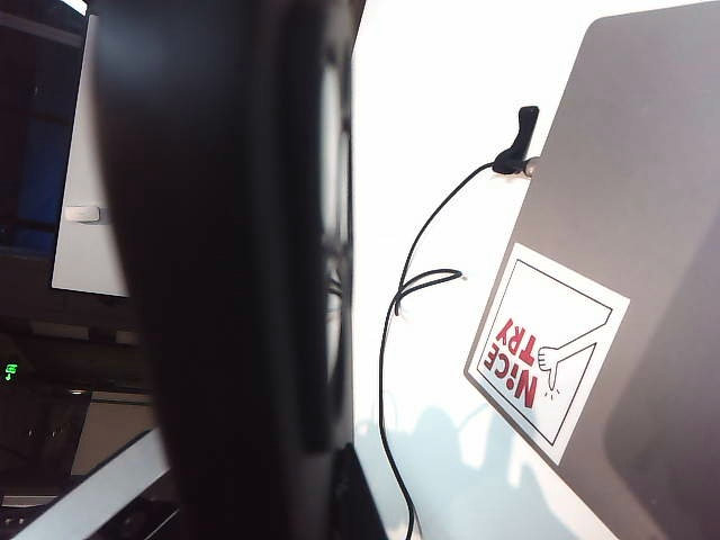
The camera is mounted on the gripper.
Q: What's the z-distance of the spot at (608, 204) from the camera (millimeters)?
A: 256
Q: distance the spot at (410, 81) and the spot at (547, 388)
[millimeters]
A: 396
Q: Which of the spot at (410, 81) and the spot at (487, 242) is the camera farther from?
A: spot at (410, 81)
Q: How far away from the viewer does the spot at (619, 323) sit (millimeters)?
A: 238
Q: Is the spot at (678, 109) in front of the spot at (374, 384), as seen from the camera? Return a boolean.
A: true
